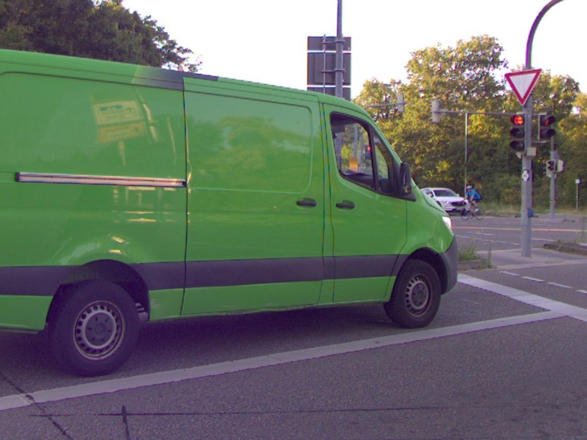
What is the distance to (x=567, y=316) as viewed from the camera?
807cm

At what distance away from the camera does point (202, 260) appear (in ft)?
17.6

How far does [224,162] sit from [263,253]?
880 millimetres

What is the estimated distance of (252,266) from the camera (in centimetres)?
570

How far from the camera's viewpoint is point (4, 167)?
430 cm

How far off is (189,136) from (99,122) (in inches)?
31.5

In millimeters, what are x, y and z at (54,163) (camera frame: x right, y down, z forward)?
(-1717, -387, 4525)

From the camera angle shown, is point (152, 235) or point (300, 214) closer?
point (152, 235)

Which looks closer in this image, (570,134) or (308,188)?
(308,188)

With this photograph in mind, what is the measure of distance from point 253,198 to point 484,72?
78.2m

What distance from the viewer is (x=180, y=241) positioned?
17.2ft

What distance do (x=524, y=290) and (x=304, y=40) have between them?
82.1 ft

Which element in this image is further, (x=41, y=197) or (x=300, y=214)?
(x=300, y=214)

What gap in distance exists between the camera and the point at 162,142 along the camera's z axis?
202 inches

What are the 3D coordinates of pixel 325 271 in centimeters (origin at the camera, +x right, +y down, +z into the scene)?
(27, 45, 635)

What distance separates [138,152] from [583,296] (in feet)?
22.6

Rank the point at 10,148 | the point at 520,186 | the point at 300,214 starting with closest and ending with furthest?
the point at 10,148
the point at 300,214
the point at 520,186

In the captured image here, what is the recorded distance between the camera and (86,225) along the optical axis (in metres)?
4.68

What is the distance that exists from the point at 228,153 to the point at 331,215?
1.29m

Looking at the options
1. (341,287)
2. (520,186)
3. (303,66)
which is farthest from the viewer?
(520,186)

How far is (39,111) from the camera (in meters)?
4.47

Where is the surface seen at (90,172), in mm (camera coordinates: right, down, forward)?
(-1496, -338, 4693)

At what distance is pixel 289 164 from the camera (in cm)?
603
